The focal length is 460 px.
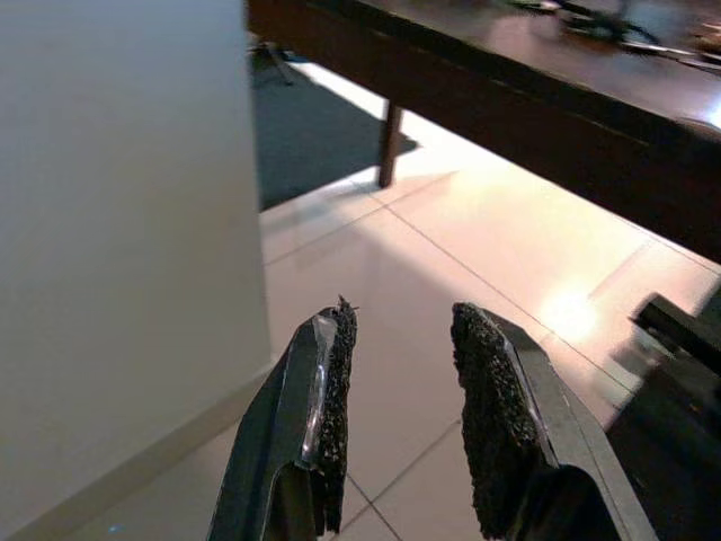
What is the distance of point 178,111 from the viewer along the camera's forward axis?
1.401ft

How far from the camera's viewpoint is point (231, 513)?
0.210ft

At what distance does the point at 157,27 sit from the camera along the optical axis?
14.77 inches

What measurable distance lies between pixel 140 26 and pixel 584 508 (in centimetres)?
43.1

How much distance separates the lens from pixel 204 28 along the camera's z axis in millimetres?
399

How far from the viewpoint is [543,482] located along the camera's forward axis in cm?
6.9

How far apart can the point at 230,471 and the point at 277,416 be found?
1.1 centimetres

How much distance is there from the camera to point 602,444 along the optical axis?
2.79 inches

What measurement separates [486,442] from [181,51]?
0.422 meters

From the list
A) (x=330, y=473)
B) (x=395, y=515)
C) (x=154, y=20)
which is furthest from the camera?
(x=395, y=515)

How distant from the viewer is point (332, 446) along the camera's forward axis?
75mm

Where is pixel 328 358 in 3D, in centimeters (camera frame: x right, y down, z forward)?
(-0.6, 1.7, 8.5)

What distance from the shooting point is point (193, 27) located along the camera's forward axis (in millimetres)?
393

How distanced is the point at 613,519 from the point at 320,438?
0.043 metres

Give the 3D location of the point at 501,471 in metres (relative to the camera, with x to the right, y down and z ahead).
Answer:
(0.024, 0.035, 0.077)

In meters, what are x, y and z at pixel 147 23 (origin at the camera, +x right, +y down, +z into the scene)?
(-0.172, -0.196, 0.369)

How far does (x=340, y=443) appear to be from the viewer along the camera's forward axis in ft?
0.258

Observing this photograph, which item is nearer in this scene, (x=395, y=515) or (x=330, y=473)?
(x=330, y=473)

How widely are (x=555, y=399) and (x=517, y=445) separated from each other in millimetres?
12

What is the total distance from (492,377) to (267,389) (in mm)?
41

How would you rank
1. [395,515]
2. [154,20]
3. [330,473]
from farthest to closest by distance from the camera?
[395,515]
[154,20]
[330,473]

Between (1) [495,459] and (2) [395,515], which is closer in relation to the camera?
(1) [495,459]
